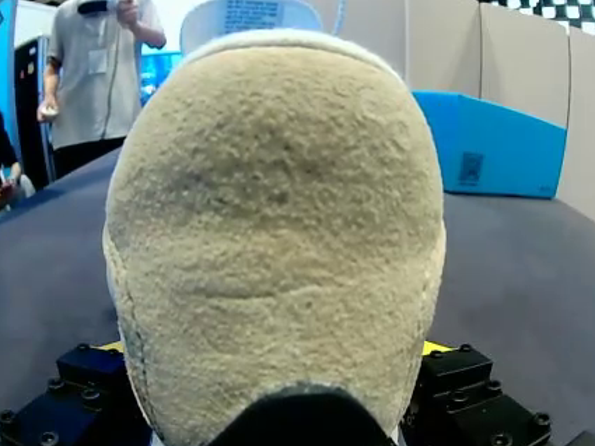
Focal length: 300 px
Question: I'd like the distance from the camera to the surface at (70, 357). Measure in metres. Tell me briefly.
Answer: 0.062 meters.

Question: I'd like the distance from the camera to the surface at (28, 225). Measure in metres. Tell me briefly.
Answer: 0.236 meters.

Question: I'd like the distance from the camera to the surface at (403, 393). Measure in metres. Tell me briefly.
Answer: 0.061 meters.

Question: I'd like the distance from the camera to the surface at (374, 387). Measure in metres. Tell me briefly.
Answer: 0.056 meters.

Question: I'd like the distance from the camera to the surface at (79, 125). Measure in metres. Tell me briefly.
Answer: 0.790 meters.

